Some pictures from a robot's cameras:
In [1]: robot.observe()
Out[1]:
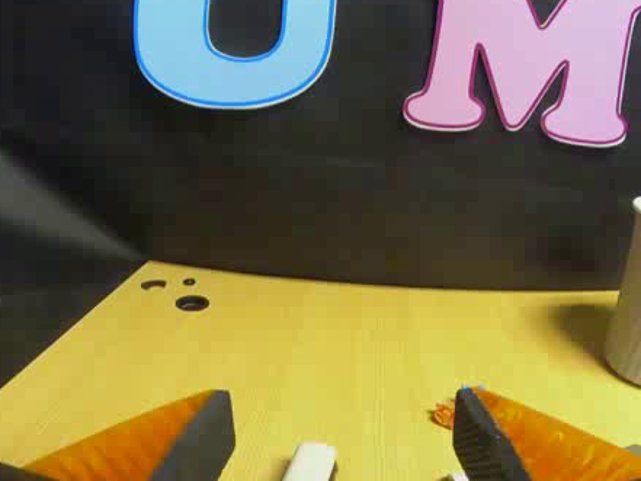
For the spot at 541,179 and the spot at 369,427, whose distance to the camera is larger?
The spot at 541,179

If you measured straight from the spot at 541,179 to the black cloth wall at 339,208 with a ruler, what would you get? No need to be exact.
327 mm

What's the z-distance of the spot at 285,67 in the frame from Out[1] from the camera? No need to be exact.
603 mm

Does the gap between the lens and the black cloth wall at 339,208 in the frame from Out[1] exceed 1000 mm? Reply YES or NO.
NO

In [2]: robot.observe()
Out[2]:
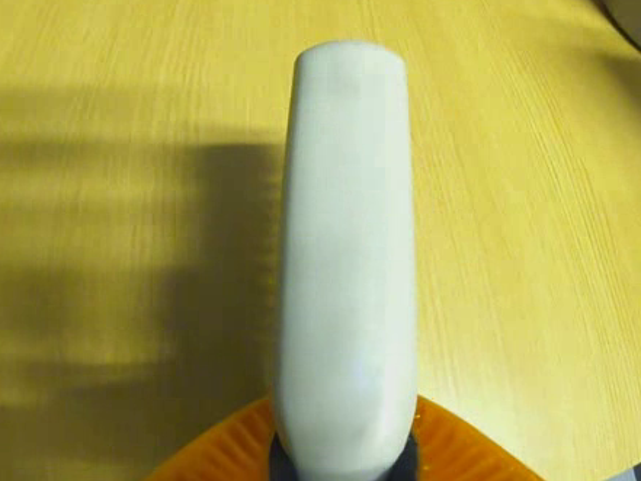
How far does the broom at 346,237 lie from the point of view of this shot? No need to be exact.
122 mm

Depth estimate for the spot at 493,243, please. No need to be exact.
265 mm

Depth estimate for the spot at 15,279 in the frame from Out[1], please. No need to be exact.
691 mm

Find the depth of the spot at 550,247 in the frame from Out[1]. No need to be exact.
725 mm

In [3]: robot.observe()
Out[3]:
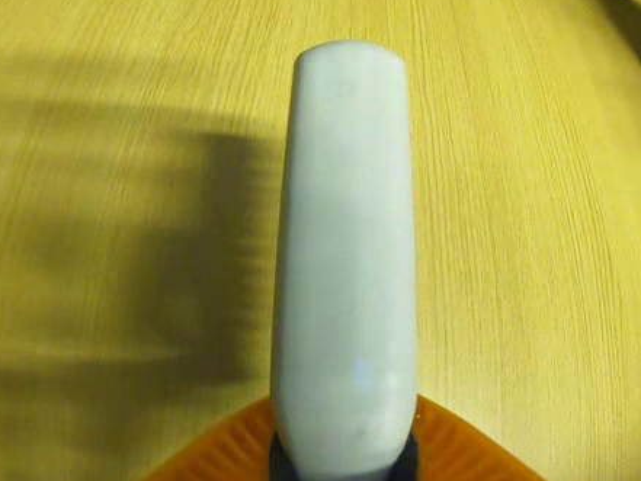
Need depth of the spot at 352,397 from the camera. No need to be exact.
110 mm

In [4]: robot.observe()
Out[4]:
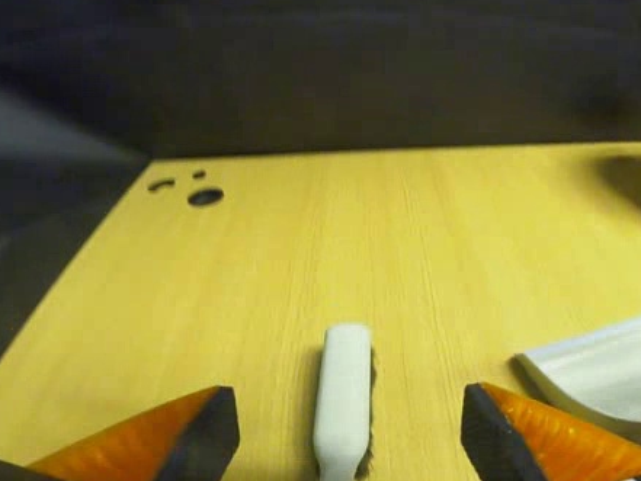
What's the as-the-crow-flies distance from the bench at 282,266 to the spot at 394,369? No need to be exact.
158 mm

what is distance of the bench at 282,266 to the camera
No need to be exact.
419 mm

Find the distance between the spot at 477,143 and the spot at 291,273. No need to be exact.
349 mm

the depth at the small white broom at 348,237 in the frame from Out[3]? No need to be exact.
123 mm

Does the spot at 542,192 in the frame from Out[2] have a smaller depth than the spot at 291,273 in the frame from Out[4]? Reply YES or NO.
YES

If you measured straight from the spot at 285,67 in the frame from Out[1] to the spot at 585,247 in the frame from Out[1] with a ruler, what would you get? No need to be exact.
599 mm

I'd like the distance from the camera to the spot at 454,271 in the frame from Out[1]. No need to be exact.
763 mm

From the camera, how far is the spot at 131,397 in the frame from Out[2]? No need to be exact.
188 mm

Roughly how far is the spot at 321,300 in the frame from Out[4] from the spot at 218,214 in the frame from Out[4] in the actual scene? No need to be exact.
191 mm

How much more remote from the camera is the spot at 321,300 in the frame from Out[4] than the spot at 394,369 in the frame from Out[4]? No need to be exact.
69 mm

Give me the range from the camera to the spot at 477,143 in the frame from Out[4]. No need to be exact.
590 mm

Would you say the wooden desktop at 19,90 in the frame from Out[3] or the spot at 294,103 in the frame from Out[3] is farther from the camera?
The wooden desktop at 19,90 in the frame from Out[3]

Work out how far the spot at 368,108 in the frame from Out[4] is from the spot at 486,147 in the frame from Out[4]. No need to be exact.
178 mm

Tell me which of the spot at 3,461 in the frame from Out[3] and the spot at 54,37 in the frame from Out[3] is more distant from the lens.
The spot at 54,37 in the frame from Out[3]

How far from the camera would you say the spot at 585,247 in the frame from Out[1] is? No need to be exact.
716 mm

